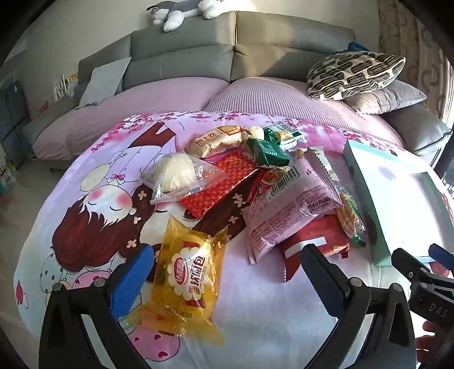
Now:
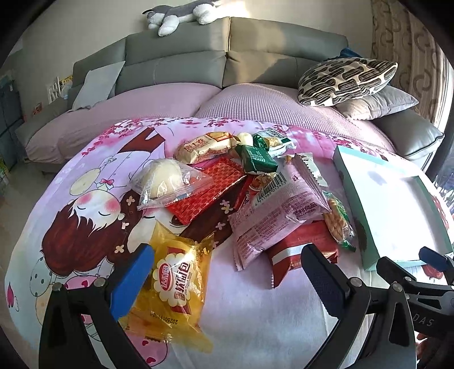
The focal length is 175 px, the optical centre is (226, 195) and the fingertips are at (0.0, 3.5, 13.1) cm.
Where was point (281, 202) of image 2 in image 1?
[295, 196]
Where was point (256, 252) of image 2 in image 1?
[270, 246]
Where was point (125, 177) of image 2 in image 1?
[136, 172]
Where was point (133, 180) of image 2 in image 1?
[144, 175]
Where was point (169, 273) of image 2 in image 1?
[184, 267]
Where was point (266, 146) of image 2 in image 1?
[277, 140]
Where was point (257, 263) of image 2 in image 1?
[271, 256]
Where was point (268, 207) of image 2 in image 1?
[282, 201]
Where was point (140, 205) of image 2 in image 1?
[152, 199]
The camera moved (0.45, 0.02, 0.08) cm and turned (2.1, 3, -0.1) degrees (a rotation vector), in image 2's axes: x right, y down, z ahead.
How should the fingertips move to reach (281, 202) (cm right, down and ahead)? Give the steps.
In image 1: (295, 196)
Lens distortion: small
Corrected for the turn = (295, 196) rotated by (-2.1, -3, 0.1) degrees = (285, 202)
Parallax in x = 285 − 281 = 4 px, too small to triangulate
Estimated depth ≈ 13.6 cm
Right of the camera = (x − centre x) × depth ÷ focal length = (281 − 226) × 13.6 ÷ 175 = 4.3 cm
Down from the camera = (y − centre y) × depth ÷ focal length = (202 − 195) × 13.6 ÷ 175 = 0.5 cm
Offset = (right, down, depth) − fingertips = (4.3, 0.5, 13.6) − (0.0, 3.5, 13.1) = (4.3, -3.0, 0.5) cm
Between the fingers? no
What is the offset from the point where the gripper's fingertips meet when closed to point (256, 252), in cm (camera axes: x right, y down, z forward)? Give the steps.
In image 1: (270, 246)
Lens distortion: small
Corrected for the turn = (270, 246) rotated by (-2.1, -3, 0.1) degrees = (261, 252)
Parallax in x = 261 − 256 = 5 px, too small to triangulate
Estimated depth ≈ 15.6 cm
Right of the camera ≈ 2.8 cm
Down from the camera ≈ 5.3 cm
Offset = (right, down, depth) − fingertips = (2.8, 5.3, 15.6) − (0.0, 3.5, 13.1) = (2.8, 1.8, 2.5) cm
Between the fingers? no
